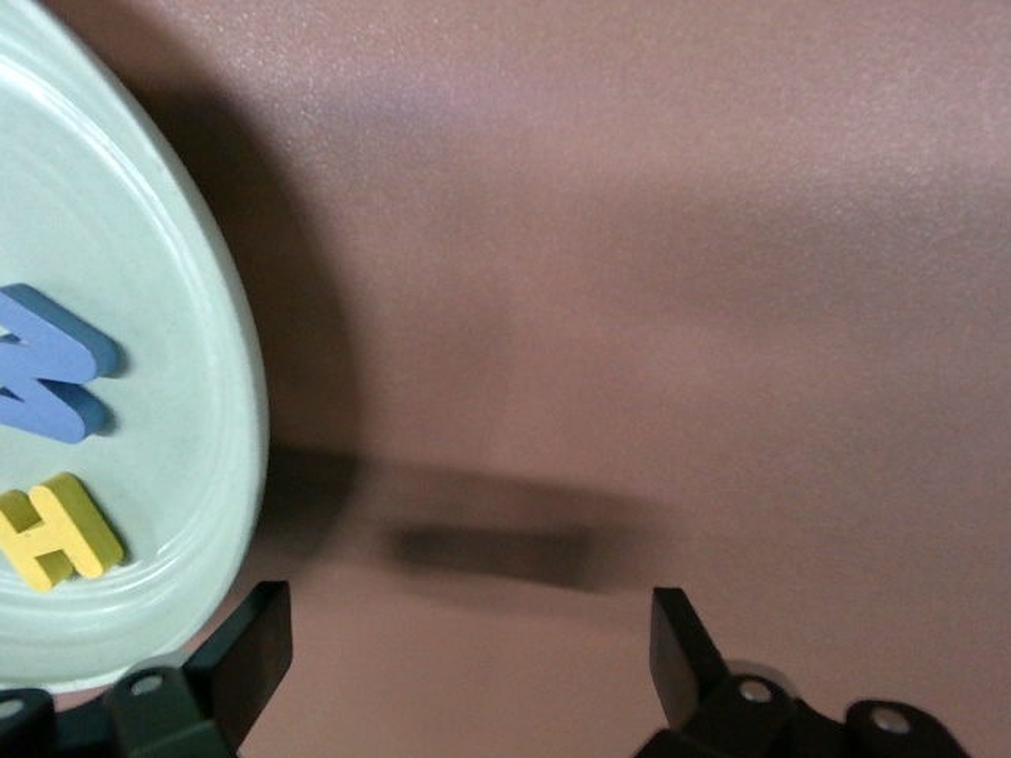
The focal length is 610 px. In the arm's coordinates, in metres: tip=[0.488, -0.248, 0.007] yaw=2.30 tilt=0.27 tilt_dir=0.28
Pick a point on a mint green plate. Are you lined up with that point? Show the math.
Mint green plate: pixel (106, 228)
Spot straight below the gripper: (481, 582)
Offset right in the picture ≈ -0.089 m
Offset up in the picture ≈ 0.102 m
Picture right, in the arm's axes = (cos(yaw), sin(yaw)) = (cos(2.30), sin(2.30)) = (-0.666, 0.746)
Picture up, in the arm's axes = (-sin(yaw), cos(yaw)) = (-0.746, -0.666)
Move = offset right · picture right + offset up · picture up = -0.089 · (-0.666, 0.746) + 0.102 · (-0.746, -0.666) = (-0.017, -0.134) m
New position = tip + move = (0.488, -0.248) + (-0.017, -0.134) = (0.471, -0.382) m
Length of the move = √((-0.017)² + (-0.134)²) = 0.135 m
Lined up (within 0.02 m)? 0.135 ≥ 0.02, so no
